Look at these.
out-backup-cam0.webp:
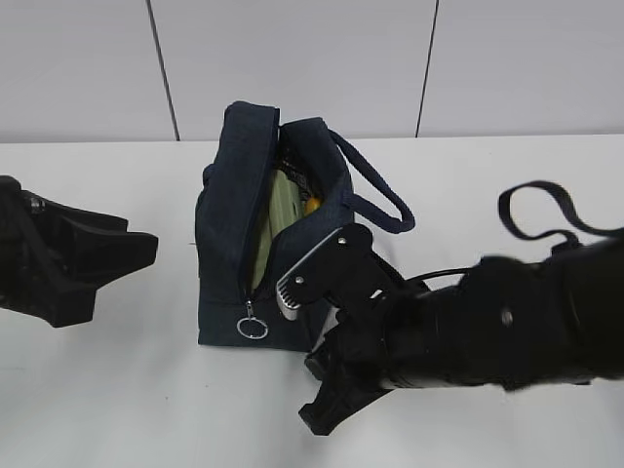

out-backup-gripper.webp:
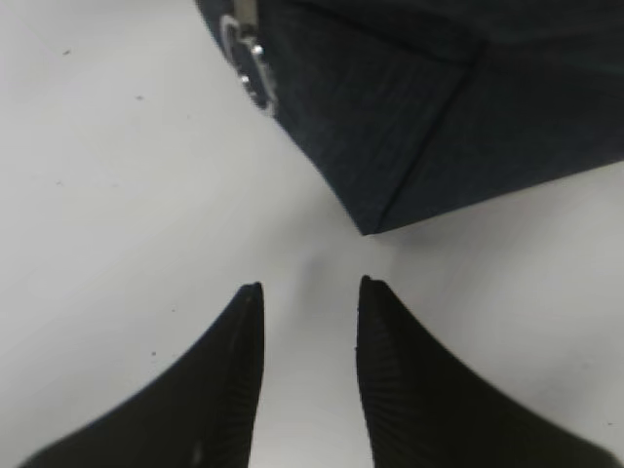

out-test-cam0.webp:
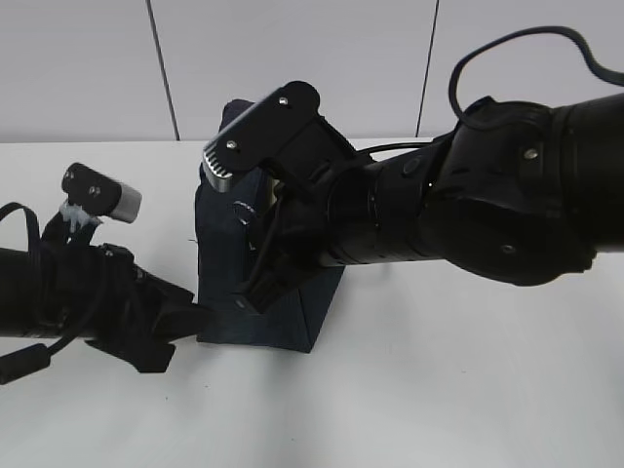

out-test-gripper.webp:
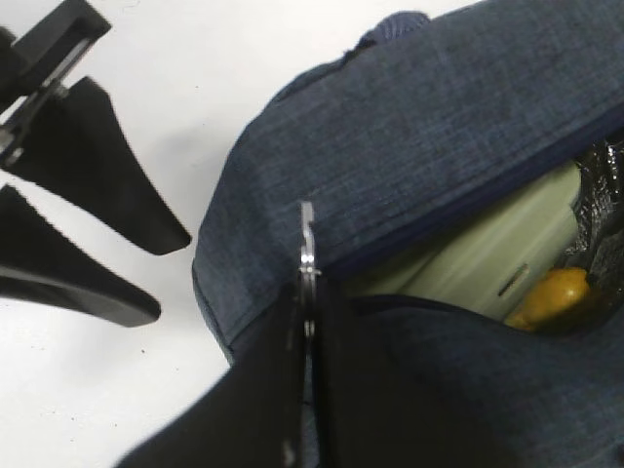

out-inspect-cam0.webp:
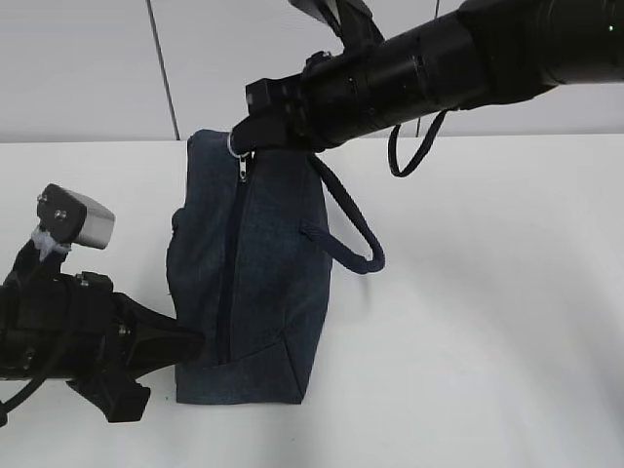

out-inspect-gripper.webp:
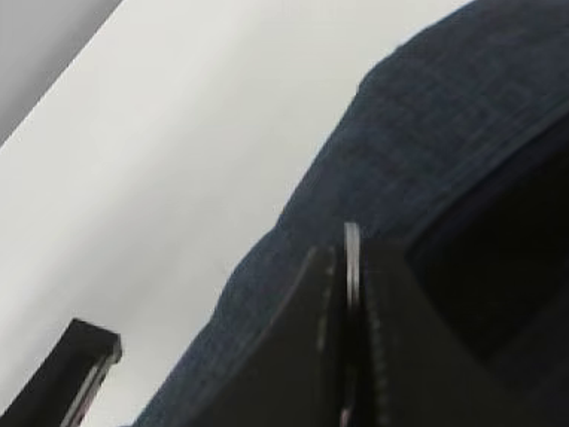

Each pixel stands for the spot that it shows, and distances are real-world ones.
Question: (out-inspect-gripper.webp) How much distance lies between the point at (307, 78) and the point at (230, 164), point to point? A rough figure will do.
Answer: 8 cm

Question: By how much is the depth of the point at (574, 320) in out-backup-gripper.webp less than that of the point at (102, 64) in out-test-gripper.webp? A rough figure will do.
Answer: 19 cm

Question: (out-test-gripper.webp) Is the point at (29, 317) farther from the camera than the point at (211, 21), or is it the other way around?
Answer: the point at (211, 21)

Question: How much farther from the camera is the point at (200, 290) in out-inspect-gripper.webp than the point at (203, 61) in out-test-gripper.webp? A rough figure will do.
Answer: 10 cm

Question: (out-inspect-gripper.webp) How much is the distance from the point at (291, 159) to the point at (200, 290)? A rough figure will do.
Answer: 10 cm

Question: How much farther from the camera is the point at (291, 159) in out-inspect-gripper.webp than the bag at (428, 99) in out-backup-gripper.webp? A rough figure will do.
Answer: 37 cm

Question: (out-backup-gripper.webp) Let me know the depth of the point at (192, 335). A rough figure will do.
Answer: 18 cm

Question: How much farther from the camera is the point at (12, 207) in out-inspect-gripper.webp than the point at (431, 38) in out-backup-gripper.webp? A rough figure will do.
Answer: 57 cm

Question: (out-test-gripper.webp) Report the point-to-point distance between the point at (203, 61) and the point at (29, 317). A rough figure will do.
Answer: 23 cm

